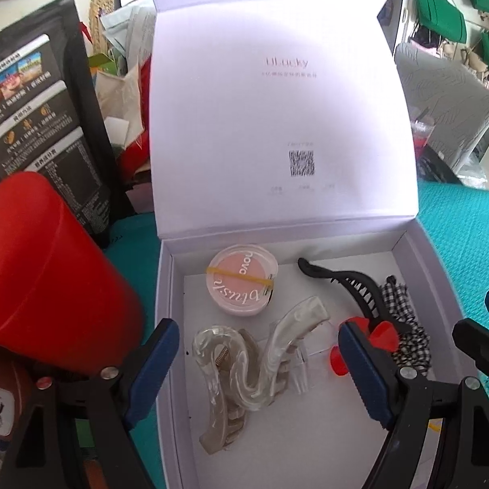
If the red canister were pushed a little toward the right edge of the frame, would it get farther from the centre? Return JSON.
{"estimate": "no"}
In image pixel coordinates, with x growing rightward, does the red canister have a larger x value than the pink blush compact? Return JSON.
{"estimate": "no"}
